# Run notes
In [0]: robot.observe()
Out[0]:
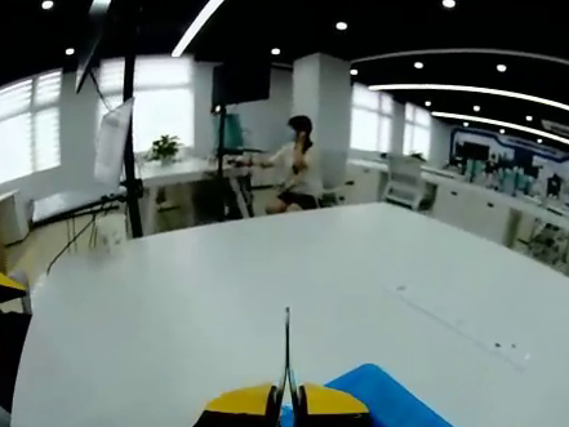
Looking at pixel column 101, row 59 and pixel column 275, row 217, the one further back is pixel column 101, row 59.
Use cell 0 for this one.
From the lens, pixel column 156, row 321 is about 0.3 m away.
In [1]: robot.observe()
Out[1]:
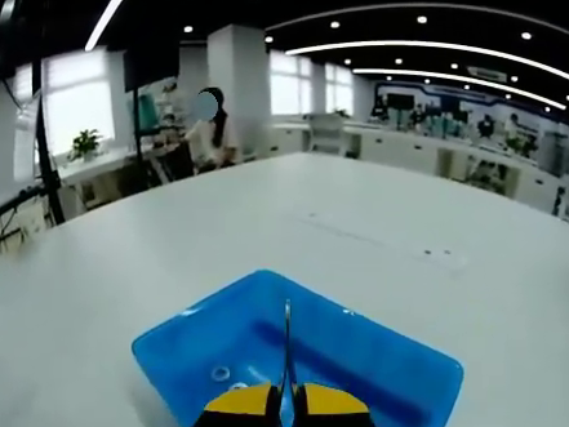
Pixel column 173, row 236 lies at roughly 0.4 m from the camera.
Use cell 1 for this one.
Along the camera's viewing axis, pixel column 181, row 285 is 0.3 m out.
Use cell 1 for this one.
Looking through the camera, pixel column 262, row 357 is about 0.2 m away.
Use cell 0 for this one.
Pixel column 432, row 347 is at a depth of 0.3 m.
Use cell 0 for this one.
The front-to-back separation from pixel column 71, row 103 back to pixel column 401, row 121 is 2.4 m.
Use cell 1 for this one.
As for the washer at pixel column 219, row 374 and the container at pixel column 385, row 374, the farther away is the washer.
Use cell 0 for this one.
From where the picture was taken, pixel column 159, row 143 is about 2.8 m away.
